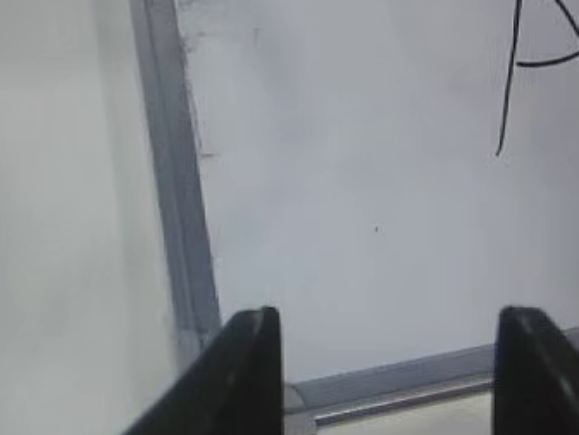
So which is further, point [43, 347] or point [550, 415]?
Point [43, 347]
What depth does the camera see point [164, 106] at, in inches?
About 13.9 inches
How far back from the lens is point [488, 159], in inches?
About 14.1 inches
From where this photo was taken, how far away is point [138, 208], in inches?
About 13.6 inches
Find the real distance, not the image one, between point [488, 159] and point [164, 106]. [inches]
About 5.5 inches
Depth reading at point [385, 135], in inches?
About 14.1 inches
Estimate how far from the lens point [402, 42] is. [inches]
About 14.4 inches
